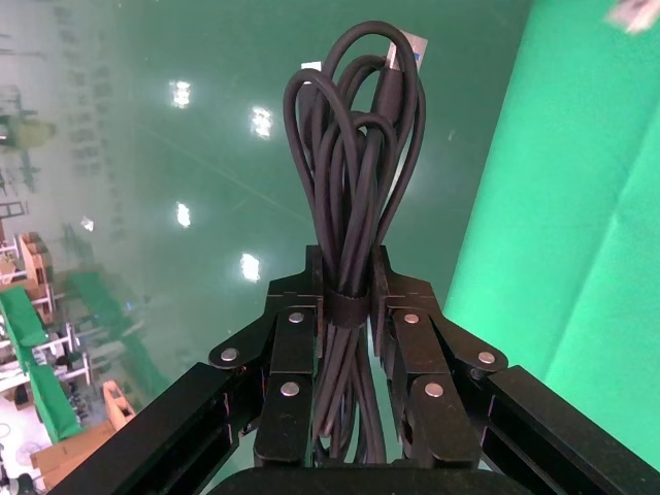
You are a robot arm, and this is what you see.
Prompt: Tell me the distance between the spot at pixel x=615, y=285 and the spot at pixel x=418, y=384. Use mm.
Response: 302 millimetres

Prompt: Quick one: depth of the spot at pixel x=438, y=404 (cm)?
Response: 9.1 centimetres

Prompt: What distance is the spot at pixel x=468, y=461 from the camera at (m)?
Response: 0.078 metres

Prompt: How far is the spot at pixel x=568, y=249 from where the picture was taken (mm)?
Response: 347 millimetres

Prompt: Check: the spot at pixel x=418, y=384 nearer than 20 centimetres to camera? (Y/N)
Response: Y

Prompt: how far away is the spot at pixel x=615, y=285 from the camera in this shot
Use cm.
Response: 33.1 centimetres

